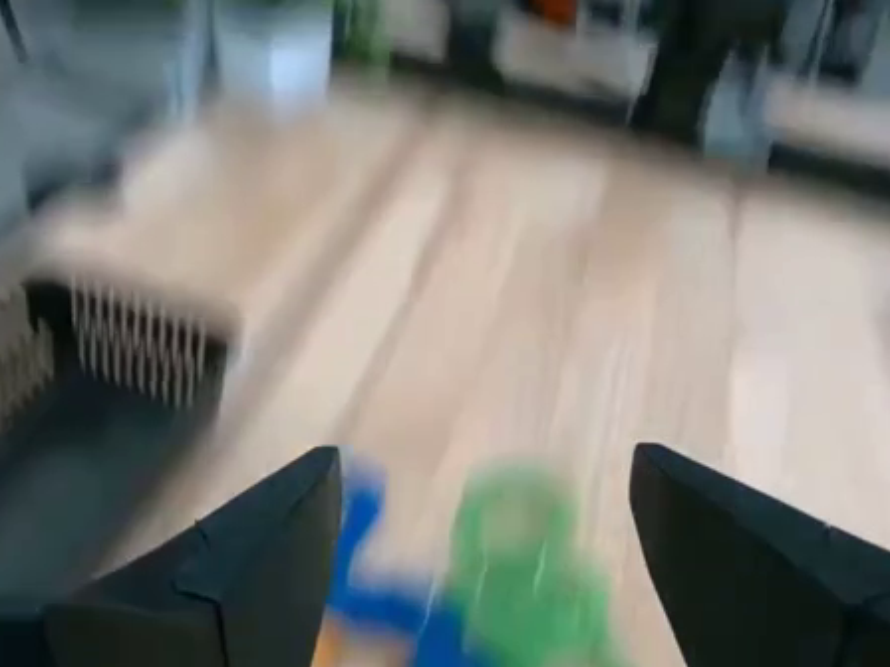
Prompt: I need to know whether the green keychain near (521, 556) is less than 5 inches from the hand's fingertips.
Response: No

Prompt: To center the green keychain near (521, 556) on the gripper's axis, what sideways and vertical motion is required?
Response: Right by 1.3 inches and down by 4.6 inches

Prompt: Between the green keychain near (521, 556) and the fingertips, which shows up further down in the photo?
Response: The green keychain near (521, 556)

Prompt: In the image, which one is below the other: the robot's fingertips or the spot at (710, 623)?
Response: The spot at (710, 623)

